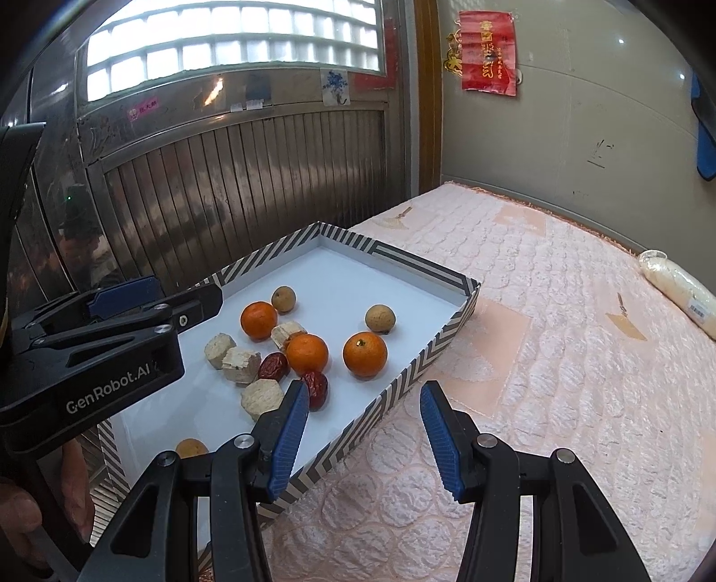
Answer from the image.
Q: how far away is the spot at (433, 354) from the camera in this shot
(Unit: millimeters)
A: 195 mm
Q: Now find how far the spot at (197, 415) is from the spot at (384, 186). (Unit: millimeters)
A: 664 mm
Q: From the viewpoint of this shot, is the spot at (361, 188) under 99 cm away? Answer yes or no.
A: Yes
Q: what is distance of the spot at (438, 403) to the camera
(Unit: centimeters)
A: 9.7 cm
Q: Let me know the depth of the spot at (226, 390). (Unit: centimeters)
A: 19.8 cm
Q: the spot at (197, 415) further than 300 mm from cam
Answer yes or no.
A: No
